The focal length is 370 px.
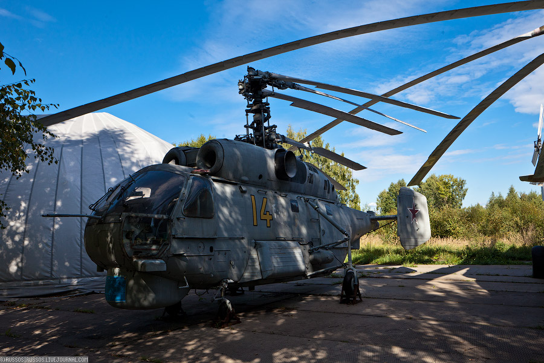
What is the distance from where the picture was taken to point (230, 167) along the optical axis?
7.50 m

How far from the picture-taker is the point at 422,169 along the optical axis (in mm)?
8461

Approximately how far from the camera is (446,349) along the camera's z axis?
5078mm

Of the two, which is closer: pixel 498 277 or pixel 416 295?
pixel 416 295

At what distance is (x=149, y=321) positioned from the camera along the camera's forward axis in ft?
24.6

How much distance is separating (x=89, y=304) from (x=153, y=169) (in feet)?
18.1

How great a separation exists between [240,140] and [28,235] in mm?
8599

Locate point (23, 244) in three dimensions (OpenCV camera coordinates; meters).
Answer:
(-8.24, 2.08, 12.44)

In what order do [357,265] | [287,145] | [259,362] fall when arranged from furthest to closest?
[287,145], [357,265], [259,362]

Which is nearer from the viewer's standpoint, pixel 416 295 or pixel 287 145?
pixel 416 295

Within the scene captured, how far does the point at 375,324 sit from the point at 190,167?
4.77 metres

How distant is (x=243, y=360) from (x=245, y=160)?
13.2ft

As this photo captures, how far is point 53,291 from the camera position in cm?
1187

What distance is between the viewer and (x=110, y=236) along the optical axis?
5848 mm

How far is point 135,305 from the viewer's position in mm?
5812

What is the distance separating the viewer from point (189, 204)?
6.39m

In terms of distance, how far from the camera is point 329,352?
5152mm

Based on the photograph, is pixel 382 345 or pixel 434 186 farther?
pixel 434 186

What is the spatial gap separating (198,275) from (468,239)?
20.9m

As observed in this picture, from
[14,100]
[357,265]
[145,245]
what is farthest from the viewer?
[357,265]

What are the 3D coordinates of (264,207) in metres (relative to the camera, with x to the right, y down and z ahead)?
(-0.16, 0.56, 7.96)

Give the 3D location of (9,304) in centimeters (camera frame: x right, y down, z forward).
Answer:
(-739, 345, 1055)

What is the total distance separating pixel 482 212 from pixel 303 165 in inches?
1051
